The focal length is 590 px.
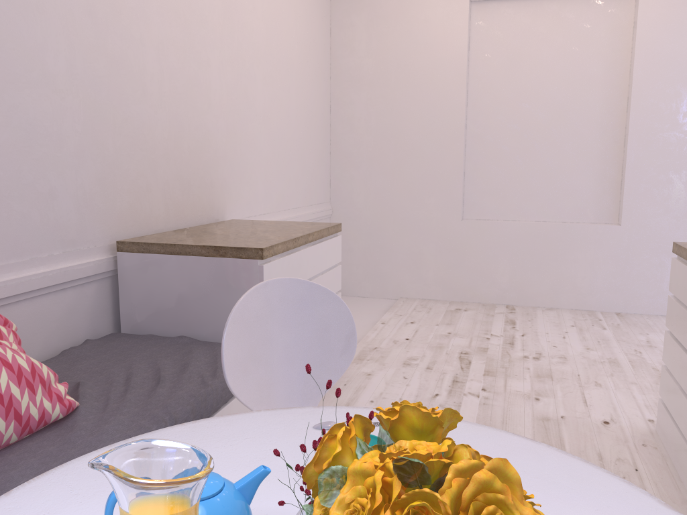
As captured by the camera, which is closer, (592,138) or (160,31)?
(160,31)

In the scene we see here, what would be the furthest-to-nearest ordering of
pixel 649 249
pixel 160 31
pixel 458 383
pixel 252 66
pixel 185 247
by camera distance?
pixel 649 249 > pixel 252 66 > pixel 458 383 > pixel 160 31 > pixel 185 247

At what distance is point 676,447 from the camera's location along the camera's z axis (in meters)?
2.31

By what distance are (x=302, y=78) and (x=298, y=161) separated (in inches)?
24.5

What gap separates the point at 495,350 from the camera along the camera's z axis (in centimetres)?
376

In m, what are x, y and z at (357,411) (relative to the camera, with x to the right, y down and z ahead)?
(0.03, 0.33, 1.29)

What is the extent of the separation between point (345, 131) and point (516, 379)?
109 inches

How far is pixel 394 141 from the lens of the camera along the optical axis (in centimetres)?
505

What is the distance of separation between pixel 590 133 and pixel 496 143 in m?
0.73

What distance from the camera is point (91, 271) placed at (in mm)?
2332

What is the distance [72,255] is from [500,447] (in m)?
1.78

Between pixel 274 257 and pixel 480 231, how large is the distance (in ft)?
9.59

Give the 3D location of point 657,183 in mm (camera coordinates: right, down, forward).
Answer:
(2390, -565, 4534)

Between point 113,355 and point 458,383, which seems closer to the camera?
point 113,355

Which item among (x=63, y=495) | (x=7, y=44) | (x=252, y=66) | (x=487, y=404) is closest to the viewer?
(x=63, y=495)

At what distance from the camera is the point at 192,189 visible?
3061 millimetres

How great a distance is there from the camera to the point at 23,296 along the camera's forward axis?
6.67 feet

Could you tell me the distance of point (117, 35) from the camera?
2.44 m

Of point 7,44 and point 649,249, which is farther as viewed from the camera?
point 649,249

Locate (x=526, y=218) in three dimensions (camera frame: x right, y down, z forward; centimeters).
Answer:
(153, -33, 497)

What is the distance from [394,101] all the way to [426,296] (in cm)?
169

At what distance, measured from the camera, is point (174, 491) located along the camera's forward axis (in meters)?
0.52

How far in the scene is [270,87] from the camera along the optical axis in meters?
3.94
